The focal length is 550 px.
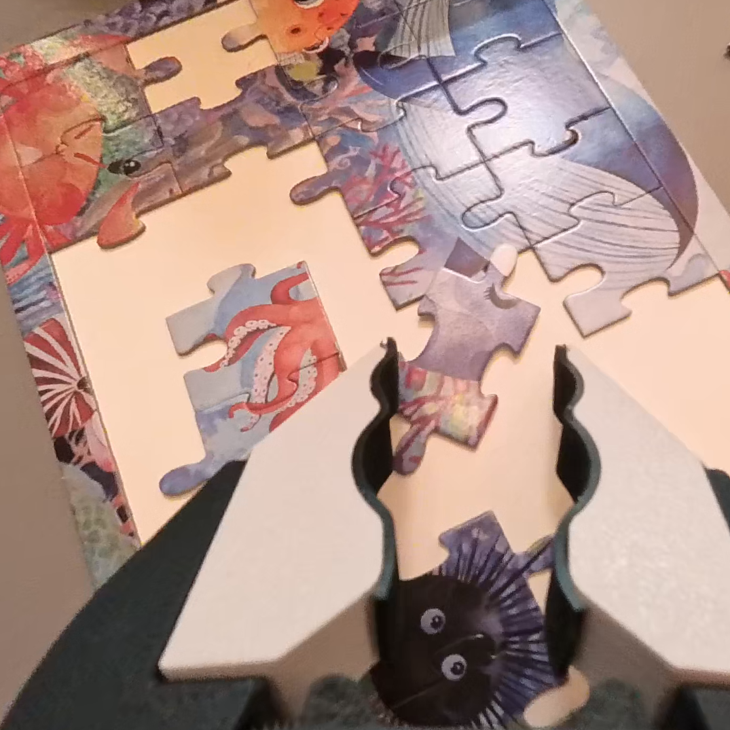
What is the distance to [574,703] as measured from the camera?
127 millimetres

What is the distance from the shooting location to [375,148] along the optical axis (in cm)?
19.1

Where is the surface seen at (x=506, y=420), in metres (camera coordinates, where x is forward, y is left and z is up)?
(0.153, -0.044, -0.016)

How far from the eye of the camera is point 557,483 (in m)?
0.14

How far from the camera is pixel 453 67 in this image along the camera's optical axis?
194mm

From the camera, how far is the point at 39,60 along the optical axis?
23.3 centimetres

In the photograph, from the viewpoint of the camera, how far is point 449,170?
7.17 inches

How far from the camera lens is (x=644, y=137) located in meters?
0.17

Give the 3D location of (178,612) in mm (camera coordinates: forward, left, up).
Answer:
(73, 21, -31)

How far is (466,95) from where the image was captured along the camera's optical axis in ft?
0.62

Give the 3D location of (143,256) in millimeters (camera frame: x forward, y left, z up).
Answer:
(199, 66, 34)

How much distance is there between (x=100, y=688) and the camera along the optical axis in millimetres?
66
